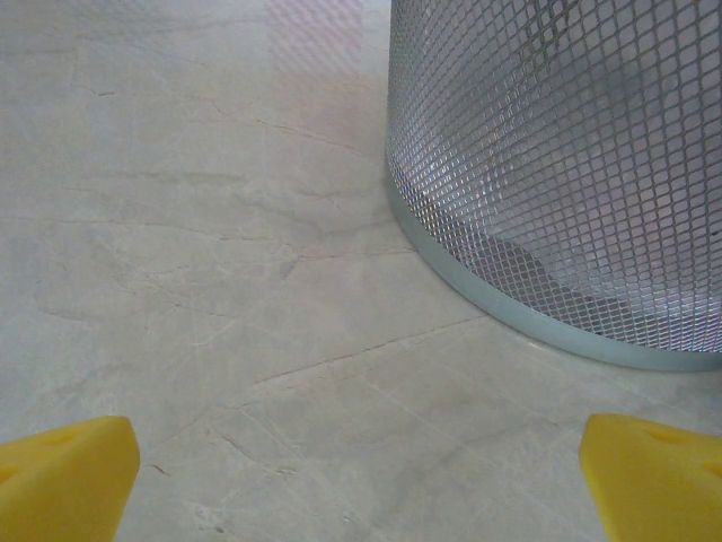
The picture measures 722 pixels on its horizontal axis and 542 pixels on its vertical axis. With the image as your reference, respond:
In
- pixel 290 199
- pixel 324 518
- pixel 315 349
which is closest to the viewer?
pixel 324 518

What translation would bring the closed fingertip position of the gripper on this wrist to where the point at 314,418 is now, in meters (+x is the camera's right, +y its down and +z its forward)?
(-0.015, 0.015, 0.058)

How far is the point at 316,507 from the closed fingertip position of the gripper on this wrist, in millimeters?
57

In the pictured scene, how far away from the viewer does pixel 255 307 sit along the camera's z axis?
17.7 centimetres

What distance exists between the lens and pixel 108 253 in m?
0.191

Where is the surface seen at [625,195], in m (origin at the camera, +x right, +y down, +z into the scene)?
(0.073, -0.021, 0.118)

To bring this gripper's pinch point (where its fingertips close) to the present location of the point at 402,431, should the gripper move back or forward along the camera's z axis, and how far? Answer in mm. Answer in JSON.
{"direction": "forward", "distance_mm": 57}

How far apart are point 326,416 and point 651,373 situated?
124 millimetres

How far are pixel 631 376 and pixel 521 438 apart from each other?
0.173 feet

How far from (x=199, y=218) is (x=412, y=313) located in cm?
10.8

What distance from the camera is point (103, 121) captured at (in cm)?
24.9

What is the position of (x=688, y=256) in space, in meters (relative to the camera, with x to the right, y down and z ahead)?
(0.091, -0.004, 0.119)

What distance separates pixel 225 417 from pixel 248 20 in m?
0.305

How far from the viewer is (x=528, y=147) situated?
0.133 m

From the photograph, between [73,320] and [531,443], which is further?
[73,320]

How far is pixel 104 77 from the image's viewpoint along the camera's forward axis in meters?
0.277

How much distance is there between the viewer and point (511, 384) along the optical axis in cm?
16.2

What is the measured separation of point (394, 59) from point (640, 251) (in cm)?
11.2

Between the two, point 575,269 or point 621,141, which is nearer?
point 621,141

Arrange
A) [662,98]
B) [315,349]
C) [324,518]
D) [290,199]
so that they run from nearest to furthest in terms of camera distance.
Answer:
[662,98], [324,518], [315,349], [290,199]

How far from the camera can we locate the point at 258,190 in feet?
0.719

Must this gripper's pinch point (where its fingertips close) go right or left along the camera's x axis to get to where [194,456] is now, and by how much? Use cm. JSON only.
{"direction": "left", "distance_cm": 5.2}

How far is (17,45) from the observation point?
29.7 cm

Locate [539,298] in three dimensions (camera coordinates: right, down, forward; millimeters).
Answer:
(66, 9, 158)

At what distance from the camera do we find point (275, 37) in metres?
0.319
